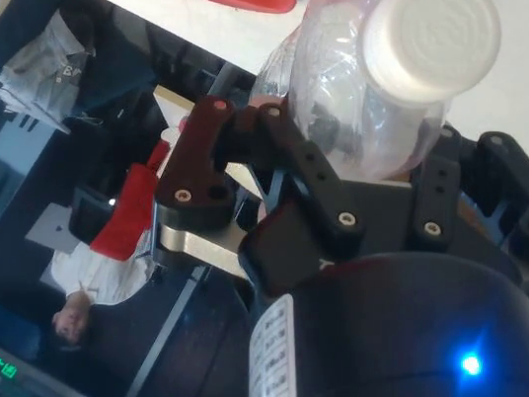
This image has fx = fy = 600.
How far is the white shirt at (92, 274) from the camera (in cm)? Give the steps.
Real span ~ 48.5 cm
Opposite edges: (52, 265), (141, 286)
Span in the image = sqrt((141 - 52)**2 + (286 - 265)**2) = 91 px
Depth = focal length * real span / span in the image = 600 * 48.5 / 91 = 319.8 cm
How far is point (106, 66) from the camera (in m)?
2.13
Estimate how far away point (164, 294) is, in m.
4.86
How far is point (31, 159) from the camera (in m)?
4.64
